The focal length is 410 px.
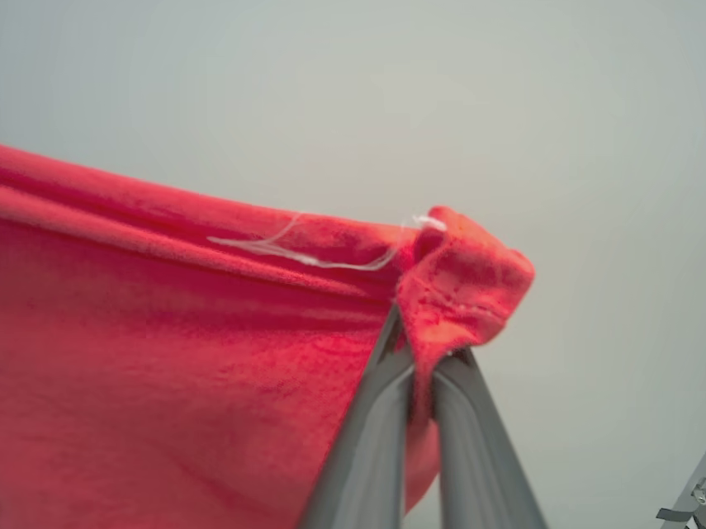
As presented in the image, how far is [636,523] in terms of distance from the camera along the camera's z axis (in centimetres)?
47.9

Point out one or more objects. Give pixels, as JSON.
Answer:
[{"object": "loose white thread", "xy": [310, 261]}]

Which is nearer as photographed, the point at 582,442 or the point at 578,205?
the point at 578,205

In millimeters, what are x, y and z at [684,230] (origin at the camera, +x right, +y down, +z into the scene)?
(307, -31, 336)

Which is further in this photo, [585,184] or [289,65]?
[289,65]

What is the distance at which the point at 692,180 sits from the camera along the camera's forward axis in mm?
320

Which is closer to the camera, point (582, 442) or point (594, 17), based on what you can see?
point (594, 17)

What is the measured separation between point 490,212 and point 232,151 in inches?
10.80

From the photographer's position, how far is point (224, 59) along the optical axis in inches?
16.25

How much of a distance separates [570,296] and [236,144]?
1.248ft

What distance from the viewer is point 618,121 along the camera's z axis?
0.32 meters

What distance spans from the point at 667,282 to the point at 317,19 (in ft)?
1.36

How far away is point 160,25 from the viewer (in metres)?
0.42

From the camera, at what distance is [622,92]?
31.5 cm

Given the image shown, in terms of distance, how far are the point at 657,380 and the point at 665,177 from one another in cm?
22.3

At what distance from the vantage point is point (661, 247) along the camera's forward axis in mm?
348

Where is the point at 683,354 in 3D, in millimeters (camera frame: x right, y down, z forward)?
(344, 95, 378)

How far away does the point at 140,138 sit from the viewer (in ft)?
1.55
